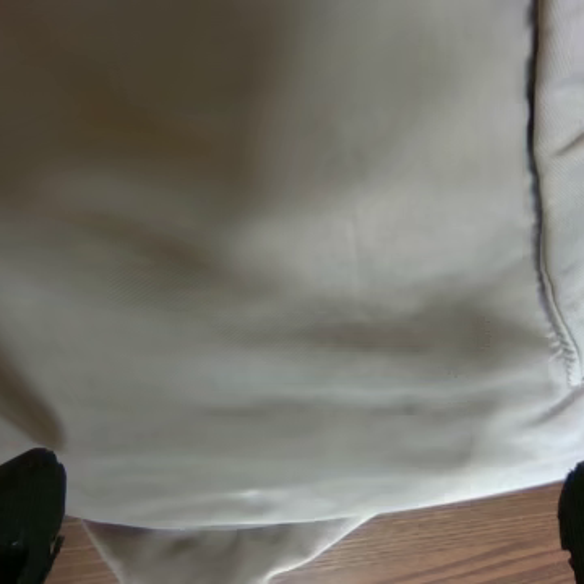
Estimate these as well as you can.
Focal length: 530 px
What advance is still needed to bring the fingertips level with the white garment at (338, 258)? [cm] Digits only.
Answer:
6.8
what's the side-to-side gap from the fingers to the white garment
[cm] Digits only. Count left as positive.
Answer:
-0.7
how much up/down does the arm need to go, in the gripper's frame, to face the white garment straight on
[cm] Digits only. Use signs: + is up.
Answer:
+1.5
